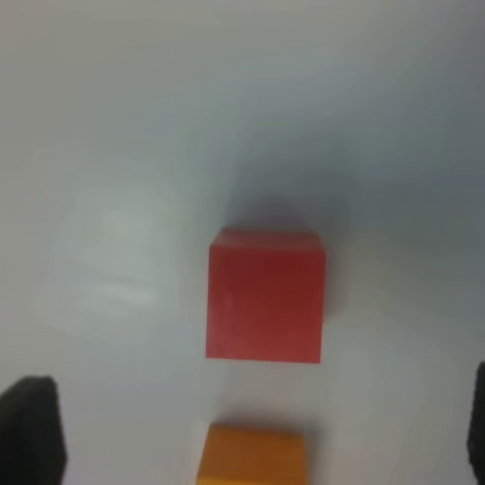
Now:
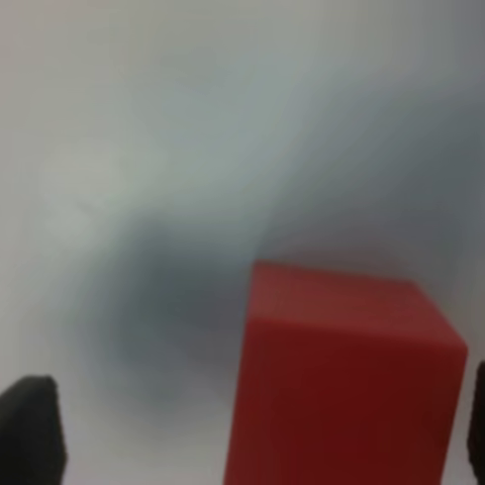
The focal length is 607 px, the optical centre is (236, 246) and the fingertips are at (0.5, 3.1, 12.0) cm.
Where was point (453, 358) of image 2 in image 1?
[321, 259]
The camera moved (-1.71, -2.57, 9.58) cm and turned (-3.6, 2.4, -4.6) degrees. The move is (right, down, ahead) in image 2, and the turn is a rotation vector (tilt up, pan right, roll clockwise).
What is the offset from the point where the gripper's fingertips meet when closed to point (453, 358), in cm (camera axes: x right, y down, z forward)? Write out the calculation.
Same point in image 1: (321, 259)
Lens distortion: small
Without the rotation = (321, 259) rotated by (3.6, -2.4, 4.6) degrees = (295, 227)
Shift in x = 295 - 453 = -158 px
Pixels from centre = 295 - 236 = 59 px
Depth = (focal length * move right - pixels from centre * move ahead) / shift = (607 * (-1.71) - 59 * 9.58) / (-158) = (-1037.97 - 565.22) / (-158) = -1603.19 / (-158) = 10.1 cm
Right of the camera = (x - centre x) * depth / focal length = (453 - 236) * 10.1 / 607 = 3.6 cm
Down from the camera = (y - centre y) * depth / focal length = (358 - 246) * 10.1 / 607 = 1.9 cm
From the fingertips = (right, down, depth) - fingertips = (3.6, 1.9, 10.1) - (0.5, 3.1, 12.0) = (3.1, -1.2, -1.9) cm
Between the fingers? no
